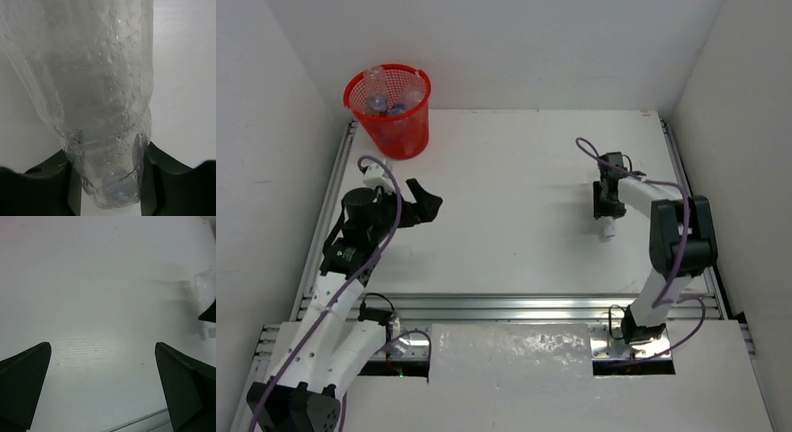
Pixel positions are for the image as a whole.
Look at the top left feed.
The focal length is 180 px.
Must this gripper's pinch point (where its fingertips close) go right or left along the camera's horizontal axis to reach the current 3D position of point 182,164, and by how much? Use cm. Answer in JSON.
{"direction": "right", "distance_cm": 3.2}

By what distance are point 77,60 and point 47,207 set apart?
2.31 inches

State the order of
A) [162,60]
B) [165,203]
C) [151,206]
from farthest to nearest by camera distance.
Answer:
[162,60] → [151,206] → [165,203]

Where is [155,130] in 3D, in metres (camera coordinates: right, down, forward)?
(0.047, 0.023, 0.176)

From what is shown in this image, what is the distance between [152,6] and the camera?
0.13 meters

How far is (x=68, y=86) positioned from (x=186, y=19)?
0.11 m

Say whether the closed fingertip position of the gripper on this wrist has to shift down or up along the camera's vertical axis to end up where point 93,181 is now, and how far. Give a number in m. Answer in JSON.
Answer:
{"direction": "down", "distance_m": 0.019}

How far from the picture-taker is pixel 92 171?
10.1 cm

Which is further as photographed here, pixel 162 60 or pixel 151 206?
pixel 162 60

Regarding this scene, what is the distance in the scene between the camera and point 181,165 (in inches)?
3.09

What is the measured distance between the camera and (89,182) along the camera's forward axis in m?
0.11

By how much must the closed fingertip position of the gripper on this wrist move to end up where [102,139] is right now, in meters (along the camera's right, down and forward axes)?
(-0.005, -0.008, -0.056)

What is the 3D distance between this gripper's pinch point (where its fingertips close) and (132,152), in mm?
49

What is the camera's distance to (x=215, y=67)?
0.15 metres

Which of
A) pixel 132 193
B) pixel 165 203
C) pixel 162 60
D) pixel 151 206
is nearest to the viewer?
pixel 165 203

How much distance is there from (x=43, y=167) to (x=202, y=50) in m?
0.15

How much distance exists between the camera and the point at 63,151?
0.340 ft

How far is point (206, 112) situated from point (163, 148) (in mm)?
57

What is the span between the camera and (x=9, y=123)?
0.15 m

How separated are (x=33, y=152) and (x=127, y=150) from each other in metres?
0.11

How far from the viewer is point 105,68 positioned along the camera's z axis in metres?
0.08

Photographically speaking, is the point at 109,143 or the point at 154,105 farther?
the point at 154,105

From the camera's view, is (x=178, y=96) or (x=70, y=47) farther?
(x=178, y=96)

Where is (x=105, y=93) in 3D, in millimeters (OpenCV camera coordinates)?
(-1, -7, 83)

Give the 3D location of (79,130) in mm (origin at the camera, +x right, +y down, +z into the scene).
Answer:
(-14, 11, 89)

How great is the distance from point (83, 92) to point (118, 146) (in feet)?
0.12

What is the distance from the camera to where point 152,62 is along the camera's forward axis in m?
0.14
